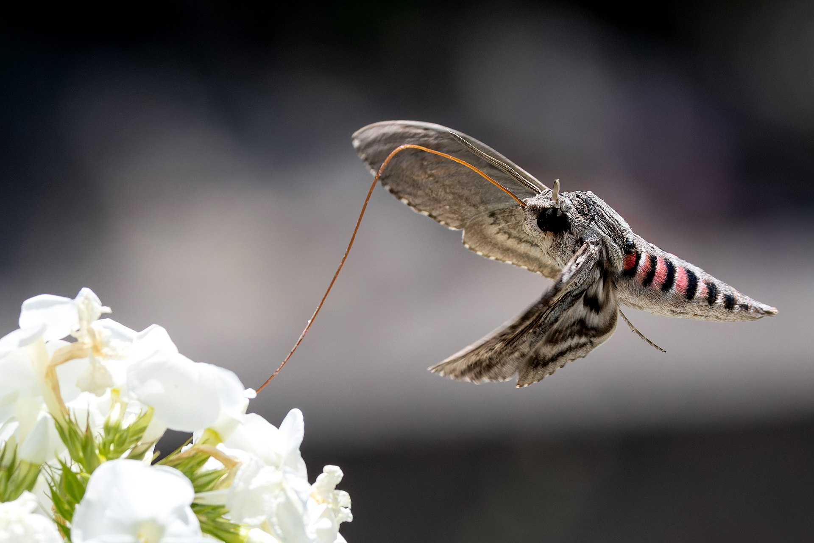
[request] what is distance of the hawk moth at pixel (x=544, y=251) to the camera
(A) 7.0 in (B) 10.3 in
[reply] A
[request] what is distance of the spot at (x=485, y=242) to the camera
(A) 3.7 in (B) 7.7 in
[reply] B
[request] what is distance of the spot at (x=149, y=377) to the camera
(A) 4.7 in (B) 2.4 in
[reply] A
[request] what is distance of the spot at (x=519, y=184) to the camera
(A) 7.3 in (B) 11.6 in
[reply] A
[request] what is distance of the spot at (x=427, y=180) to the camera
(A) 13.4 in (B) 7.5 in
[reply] B
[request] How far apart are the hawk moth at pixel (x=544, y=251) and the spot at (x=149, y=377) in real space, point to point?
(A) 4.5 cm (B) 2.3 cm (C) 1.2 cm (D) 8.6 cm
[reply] D
